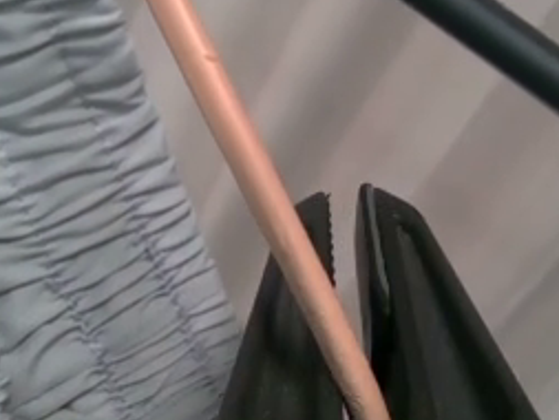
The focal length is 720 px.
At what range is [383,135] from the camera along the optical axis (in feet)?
3.351

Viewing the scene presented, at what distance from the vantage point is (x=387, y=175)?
103.3cm

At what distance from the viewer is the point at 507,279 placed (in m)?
1.005

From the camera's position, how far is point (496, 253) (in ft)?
3.278

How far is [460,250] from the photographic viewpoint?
3.351 feet

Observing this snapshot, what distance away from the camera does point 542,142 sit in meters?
0.924

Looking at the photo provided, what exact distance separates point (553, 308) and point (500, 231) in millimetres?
131

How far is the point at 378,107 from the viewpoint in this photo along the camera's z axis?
101.1 cm

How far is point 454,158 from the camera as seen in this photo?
98.4 cm

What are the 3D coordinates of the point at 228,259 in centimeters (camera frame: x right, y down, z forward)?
(-8.1, 8.0, 114.9)

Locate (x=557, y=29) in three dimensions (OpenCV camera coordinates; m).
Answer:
(0.336, -0.217, 0.867)

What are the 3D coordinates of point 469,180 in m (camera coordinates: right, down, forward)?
(0.261, -0.041, 0.985)

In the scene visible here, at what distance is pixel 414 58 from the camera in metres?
0.966
